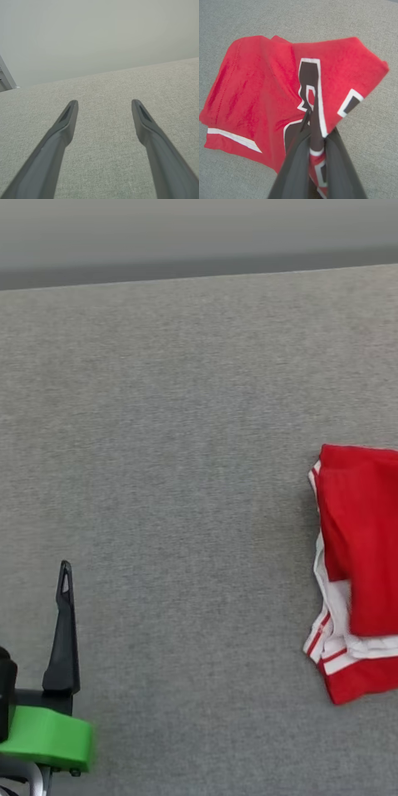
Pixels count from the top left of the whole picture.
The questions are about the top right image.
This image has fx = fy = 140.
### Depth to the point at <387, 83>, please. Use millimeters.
Around 202 millimeters.

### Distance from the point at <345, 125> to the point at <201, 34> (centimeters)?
Around 33.6 centimeters.

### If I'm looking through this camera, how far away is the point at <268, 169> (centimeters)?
Around 20.2 centimeters.

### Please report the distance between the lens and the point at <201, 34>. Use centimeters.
Around 29.1 centimeters.

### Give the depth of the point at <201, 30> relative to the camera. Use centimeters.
Around 29.4 centimeters.

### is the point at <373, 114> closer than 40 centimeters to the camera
Yes.

